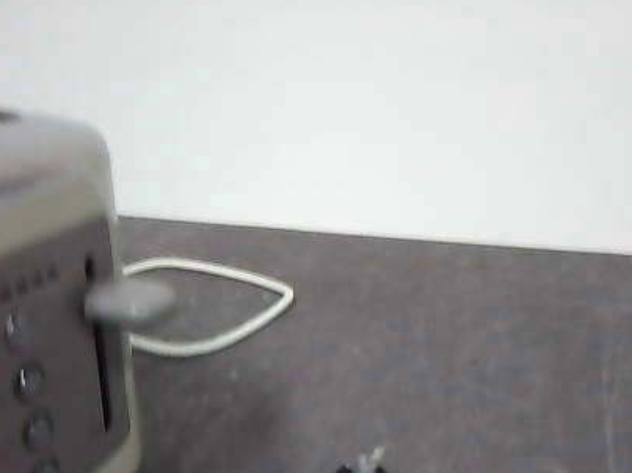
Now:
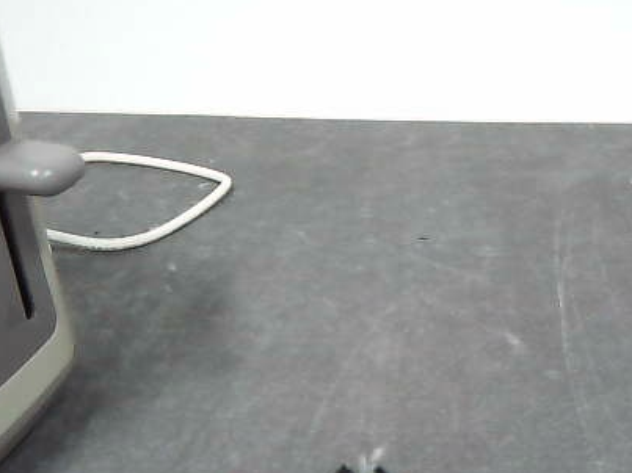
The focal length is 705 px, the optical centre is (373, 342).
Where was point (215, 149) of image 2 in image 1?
[280, 261]
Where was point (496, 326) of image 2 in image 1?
[542, 459]
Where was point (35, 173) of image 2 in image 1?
[134, 311]
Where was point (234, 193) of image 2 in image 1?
[295, 306]
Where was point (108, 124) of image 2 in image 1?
[184, 232]
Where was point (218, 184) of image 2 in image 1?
[281, 296]
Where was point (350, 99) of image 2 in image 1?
[409, 220]
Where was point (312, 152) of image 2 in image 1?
[371, 269]
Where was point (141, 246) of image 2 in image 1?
[207, 354]
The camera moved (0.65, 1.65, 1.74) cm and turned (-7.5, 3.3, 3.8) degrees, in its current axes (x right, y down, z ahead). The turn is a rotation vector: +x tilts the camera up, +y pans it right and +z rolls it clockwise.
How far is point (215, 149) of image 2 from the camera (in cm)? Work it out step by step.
Same point in image 1: (280, 261)
Lens distortion: small
With the camera's turn undone = (280, 261) rotated by (7.5, -3.3, -3.8) degrees = (227, 172)
Disparity in y = 172 − 149 = 23 px
Pixels from centre = 172 − 342 = -170 px
Depth = (focal length × move down − pixels from centre × move ahead) ÷ disparity = (705 × 1.65 − (-170) × 1.74) ÷ 23 = (1163.25 − (-295.8)) ÷ 23 = 1459.05 ÷ 23 = 63.4 cm
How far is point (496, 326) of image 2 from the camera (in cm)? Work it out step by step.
Same point in image 1: (542, 459)
Lens distortion: small
With the camera's turn undone = (542, 459) rotated by (7.5, -3.3, -3.8) degrees = (502, 355)
Disparity in y = 355 − 326 = 29 px
Pixels from centre = 355 − 342 = 13 px
Depth = (focal length × move down − pixels from centre × move ahead) ÷ disparity = (705 × 1.65 − 13 × 1.74) ÷ 29 = (1163.25 − 22.62) ÷ 29 = 1140.63 ÷ 29 = 39.3 cm
